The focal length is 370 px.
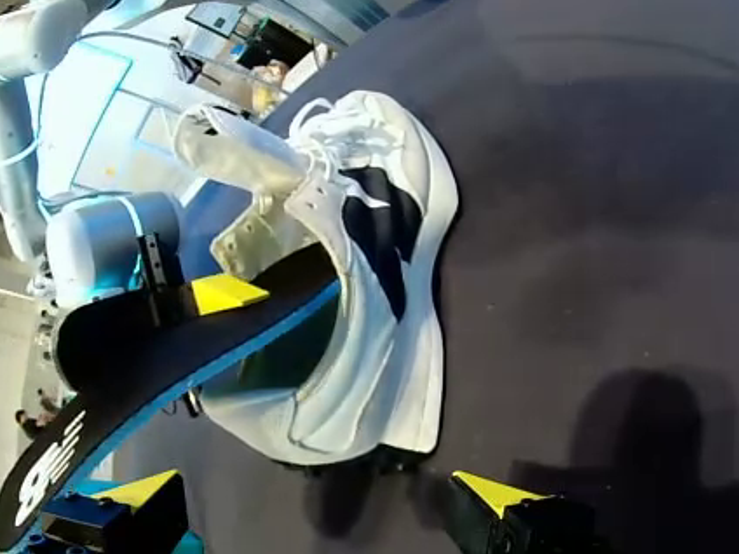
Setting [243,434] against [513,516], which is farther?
[243,434]

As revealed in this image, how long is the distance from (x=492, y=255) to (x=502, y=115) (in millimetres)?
112

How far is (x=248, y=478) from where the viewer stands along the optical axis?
0.30 metres

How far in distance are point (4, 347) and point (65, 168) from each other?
4839 mm

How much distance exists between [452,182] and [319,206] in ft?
0.35

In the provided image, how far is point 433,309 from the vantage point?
0.723 feet

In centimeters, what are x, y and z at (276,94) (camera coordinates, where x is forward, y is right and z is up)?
(225.7, -58.2, 127.3)

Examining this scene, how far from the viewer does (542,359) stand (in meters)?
0.17

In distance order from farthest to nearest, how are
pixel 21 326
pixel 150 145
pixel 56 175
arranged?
pixel 21 326 → pixel 150 145 → pixel 56 175

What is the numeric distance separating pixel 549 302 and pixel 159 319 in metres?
0.24

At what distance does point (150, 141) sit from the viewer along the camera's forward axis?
2.92 m

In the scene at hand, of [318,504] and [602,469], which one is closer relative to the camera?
[602,469]

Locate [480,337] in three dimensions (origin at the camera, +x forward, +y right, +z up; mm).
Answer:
(202, 63, -32)

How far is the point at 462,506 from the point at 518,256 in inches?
5.96

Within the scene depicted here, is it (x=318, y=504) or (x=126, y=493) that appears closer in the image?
(x=126, y=493)

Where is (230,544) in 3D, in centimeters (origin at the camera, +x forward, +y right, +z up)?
(27.9, -13.4, -26.6)

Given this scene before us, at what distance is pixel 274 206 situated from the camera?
0.21 meters

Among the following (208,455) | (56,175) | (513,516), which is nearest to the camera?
(513,516)

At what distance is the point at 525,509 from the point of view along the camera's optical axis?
0.07 m

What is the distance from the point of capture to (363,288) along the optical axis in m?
0.17

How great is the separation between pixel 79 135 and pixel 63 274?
77.01 inches

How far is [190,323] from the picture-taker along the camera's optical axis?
0.593 feet

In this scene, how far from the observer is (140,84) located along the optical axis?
2516mm
